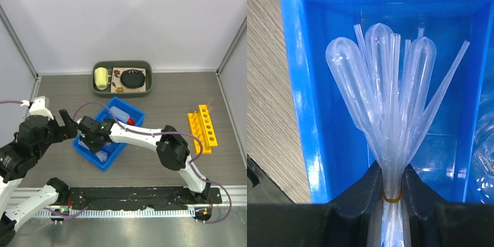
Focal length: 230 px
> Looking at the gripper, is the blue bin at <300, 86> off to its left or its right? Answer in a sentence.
To grasp the blue bin at <300, 86>, the jaws have to slide left.
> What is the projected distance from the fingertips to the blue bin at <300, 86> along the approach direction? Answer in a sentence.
In the pointing direction, the distance still to close between the jaws and the blue bin at <300, 86> is 0.5 centimetres.
